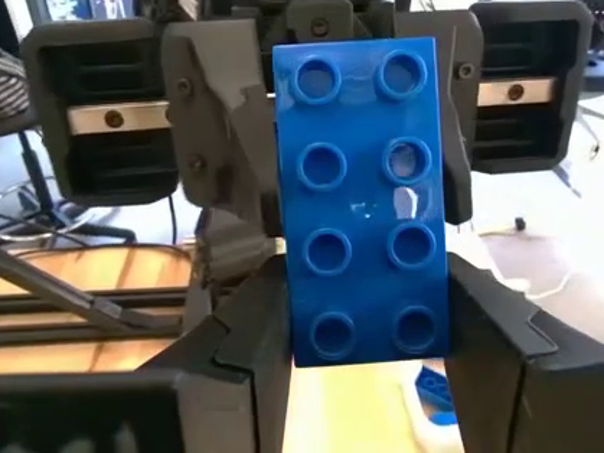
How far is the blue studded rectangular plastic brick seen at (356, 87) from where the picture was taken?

9.2 centimeters

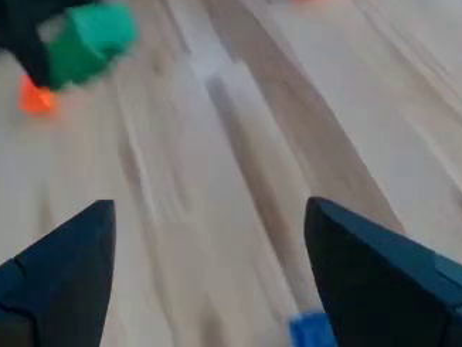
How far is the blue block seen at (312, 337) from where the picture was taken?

28.3 centimeters

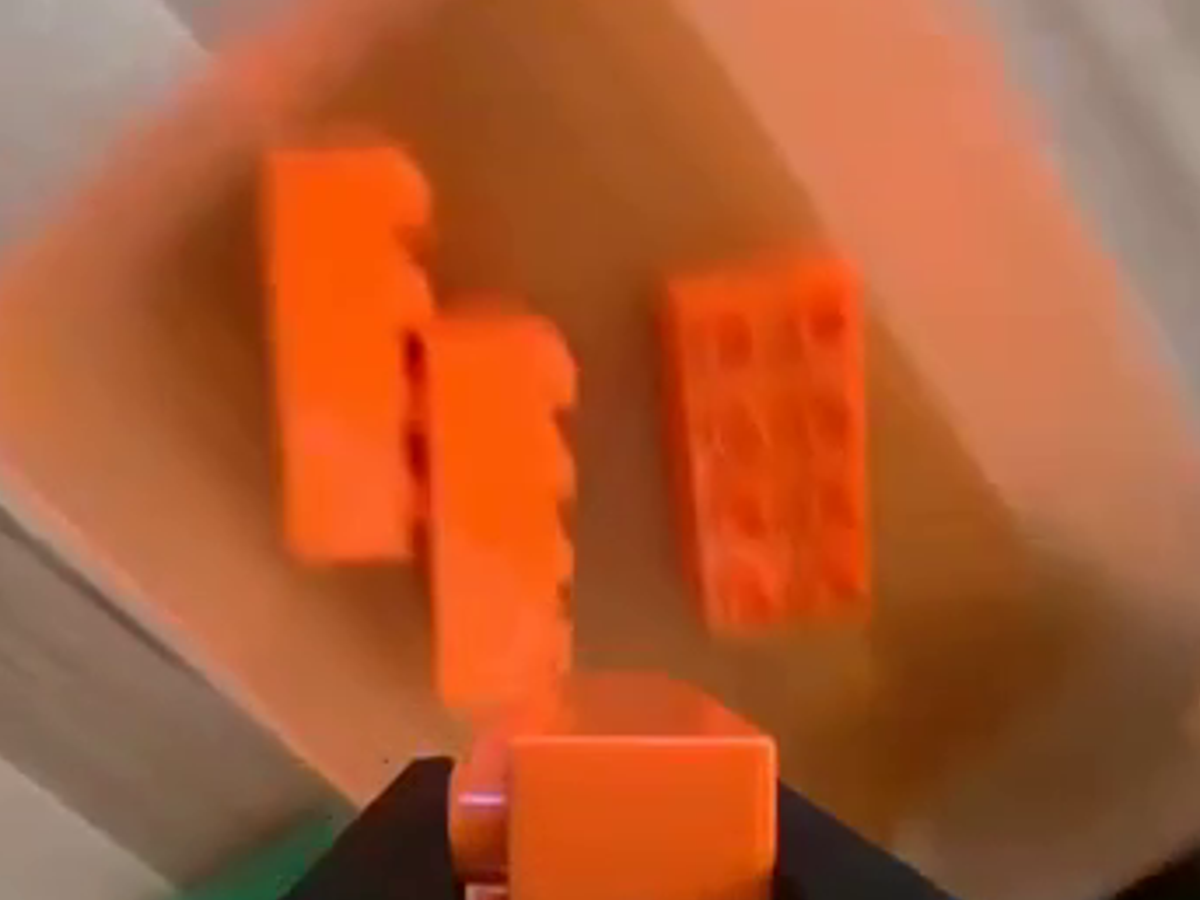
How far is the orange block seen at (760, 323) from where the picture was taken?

19.0 centimeters

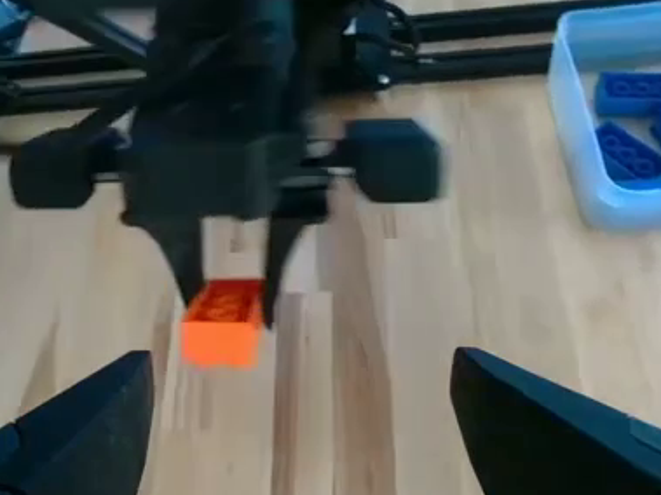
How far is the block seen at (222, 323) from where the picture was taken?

26.9 centimeters

